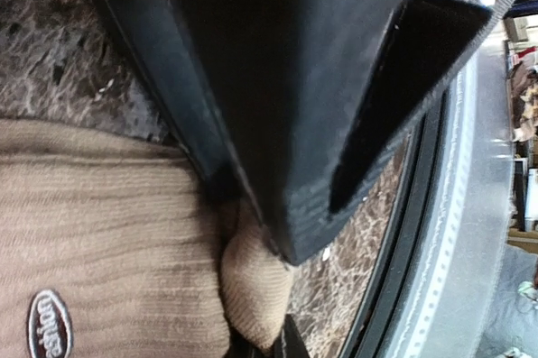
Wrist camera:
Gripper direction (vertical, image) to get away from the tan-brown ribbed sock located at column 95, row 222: down.
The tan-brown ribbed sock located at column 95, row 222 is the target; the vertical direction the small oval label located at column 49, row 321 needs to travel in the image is up.
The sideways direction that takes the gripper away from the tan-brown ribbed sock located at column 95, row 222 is right.
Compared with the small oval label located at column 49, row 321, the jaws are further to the right in the image.
